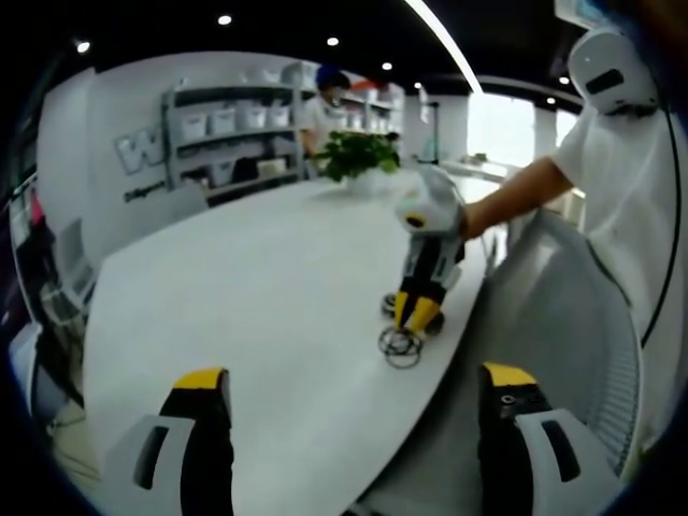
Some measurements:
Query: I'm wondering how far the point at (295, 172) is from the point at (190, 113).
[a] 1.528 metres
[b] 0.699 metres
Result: a
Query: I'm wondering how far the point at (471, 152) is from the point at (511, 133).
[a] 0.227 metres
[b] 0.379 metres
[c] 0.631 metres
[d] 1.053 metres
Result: d
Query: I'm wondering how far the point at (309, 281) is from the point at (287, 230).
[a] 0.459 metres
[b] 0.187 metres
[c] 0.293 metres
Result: c
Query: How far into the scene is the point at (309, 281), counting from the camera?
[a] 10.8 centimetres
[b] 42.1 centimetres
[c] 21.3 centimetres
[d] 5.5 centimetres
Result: b
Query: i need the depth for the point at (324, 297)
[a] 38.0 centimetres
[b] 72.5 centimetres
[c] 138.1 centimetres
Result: a
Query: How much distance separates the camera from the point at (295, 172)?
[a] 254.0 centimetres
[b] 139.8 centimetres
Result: a
